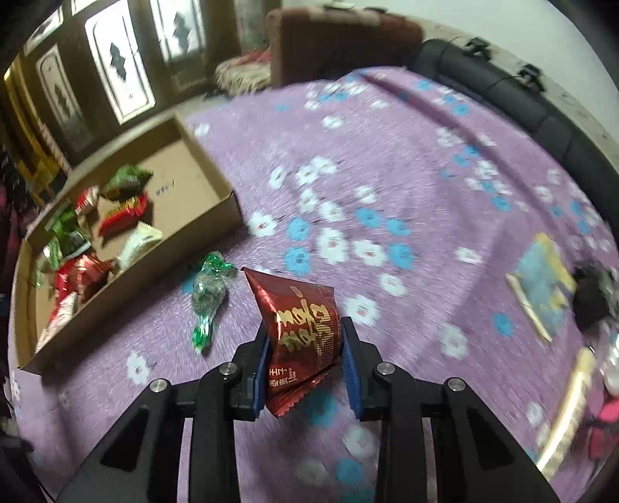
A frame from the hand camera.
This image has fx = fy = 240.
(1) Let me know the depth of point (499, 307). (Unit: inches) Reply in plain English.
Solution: Estimated at 5.6 inches.
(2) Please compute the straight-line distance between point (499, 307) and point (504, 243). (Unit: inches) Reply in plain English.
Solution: That's roughly 2.8 inches.
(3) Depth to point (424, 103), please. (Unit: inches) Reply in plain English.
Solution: Around 10.6 inches.
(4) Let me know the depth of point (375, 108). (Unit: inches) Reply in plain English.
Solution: About 9.8 inches.
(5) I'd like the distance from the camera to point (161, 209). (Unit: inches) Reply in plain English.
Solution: That's 7.7 inches.
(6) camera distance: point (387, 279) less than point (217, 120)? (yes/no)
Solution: Yes.
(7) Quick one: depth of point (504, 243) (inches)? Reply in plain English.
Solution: It's about 6.7 inches away.
